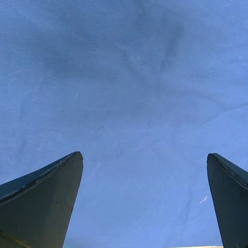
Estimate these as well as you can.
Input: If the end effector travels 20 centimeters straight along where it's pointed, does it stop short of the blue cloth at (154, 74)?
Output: nope
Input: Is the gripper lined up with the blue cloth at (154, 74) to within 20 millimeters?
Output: yep
